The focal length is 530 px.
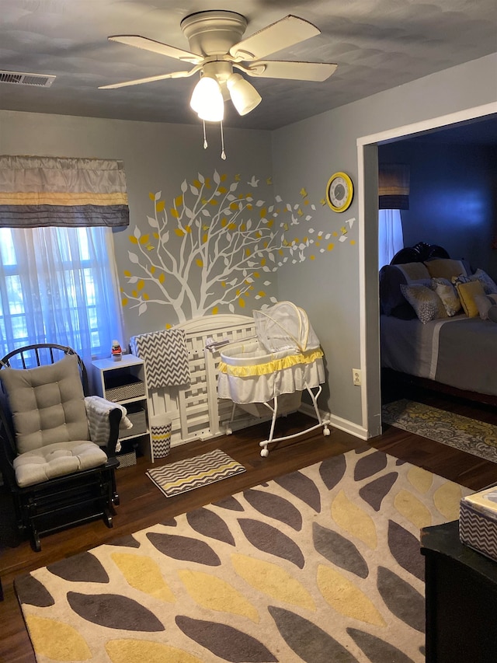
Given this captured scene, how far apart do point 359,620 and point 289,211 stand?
3108 mm

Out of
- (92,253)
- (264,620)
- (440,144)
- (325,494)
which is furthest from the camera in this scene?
(440,144)

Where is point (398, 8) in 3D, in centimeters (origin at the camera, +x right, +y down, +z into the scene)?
(58, -124, 206)

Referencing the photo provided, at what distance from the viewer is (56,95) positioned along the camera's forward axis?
119 inches

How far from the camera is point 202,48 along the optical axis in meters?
2.13

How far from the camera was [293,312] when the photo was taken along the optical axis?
4.02 m

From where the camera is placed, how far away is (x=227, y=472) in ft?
11.7

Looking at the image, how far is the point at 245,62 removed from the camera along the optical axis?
2551mm

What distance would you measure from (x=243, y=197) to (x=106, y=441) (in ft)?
7.37

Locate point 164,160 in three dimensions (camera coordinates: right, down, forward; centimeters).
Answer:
(-63, -128, 399)

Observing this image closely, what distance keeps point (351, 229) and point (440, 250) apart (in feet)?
8.50

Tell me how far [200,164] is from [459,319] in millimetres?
2640

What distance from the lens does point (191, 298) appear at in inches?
167

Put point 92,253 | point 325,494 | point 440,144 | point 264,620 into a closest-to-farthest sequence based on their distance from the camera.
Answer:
point 264,620 → point 325,494 → point 92,253 → point 440,144

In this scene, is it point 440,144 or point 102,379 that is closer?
point 102,379

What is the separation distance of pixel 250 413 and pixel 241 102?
2.59 m

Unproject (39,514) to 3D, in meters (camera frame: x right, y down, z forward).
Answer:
(-1.13, 0.99, 2.89)

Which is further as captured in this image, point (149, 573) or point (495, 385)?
point (495, 385)

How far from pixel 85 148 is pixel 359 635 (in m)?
3.28

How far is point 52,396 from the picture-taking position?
10.9 feet

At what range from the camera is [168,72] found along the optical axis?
2746 mm

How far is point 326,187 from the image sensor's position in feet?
13.1

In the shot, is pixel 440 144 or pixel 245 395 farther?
pixel 440 144
